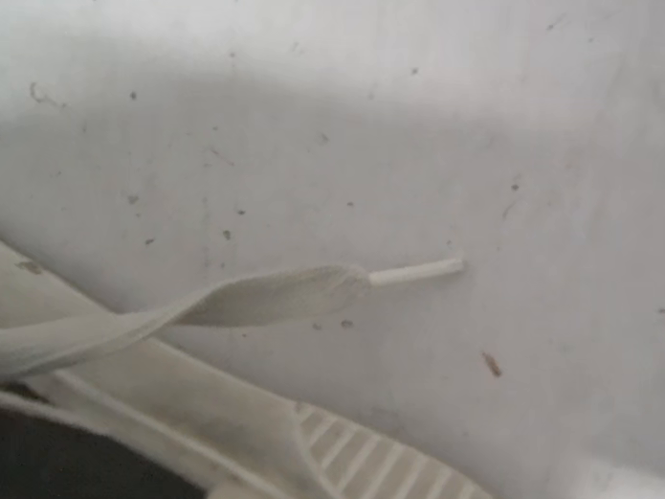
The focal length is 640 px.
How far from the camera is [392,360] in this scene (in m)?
0.127

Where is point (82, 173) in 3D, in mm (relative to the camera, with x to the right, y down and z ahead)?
(-55, -15, 149)

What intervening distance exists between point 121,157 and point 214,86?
2.8 cm

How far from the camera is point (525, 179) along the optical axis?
11.1 cm

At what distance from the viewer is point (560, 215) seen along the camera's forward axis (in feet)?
0.360

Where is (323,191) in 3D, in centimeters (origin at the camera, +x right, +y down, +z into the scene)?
(-0.1, -1.0, 12.7)

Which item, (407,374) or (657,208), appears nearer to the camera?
(657,208)

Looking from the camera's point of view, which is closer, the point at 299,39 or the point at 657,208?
the point at 657,208

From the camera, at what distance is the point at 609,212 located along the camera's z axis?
106 mm

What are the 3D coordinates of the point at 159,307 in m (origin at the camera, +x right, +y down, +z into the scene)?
(-0.038, 0.012, 0.147)

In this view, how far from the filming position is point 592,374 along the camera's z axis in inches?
4.39

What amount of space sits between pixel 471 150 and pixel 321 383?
5.4cm

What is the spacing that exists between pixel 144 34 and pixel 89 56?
0.050ft

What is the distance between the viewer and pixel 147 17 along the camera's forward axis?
0.136 metres

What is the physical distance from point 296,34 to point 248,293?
0.049 m

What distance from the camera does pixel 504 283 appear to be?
0.379 ft

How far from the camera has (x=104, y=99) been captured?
0.143 m

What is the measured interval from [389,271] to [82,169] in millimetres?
74

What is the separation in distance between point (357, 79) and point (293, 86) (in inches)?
0.52

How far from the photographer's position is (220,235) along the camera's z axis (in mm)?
137
